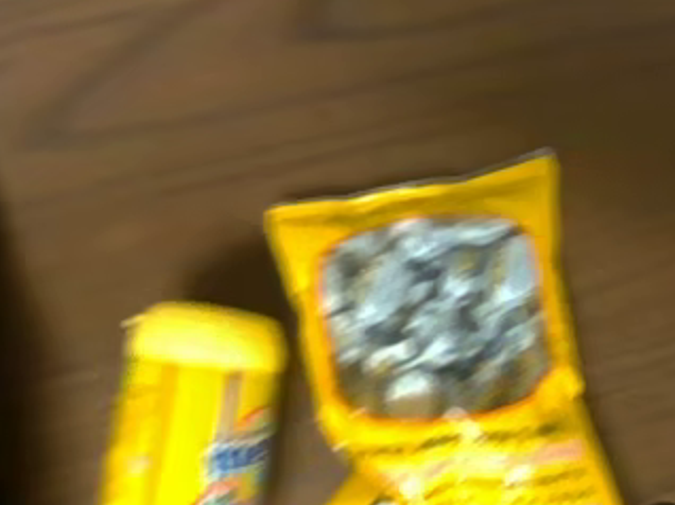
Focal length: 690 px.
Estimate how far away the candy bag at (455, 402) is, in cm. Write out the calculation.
Actual span ≈ 9.2 cm
Edge pixels: (318, 419), (582, 388)
Span in pixels = √((582 − 318)² + (419 − 388)²) = 266 px
Depth = focal length × actual span ÷ span in pixels = 690 × 9.2 ÷ 266 = 23.9 cm
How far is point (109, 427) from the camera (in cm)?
29.6
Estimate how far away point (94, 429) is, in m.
0.298
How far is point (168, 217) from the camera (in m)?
0.306
